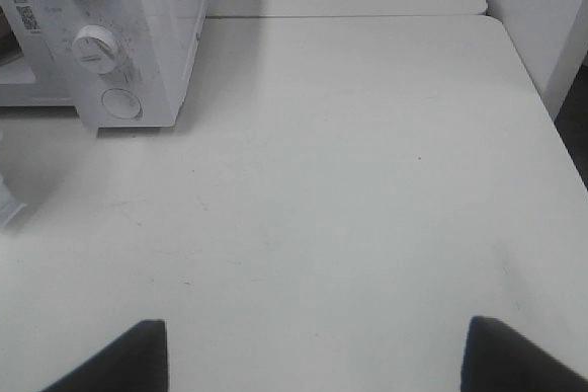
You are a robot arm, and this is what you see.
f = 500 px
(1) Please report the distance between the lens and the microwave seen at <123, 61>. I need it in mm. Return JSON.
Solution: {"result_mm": 455}
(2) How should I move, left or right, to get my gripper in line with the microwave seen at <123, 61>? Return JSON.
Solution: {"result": "left"}
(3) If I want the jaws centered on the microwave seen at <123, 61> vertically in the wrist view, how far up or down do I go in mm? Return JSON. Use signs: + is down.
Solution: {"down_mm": -45}
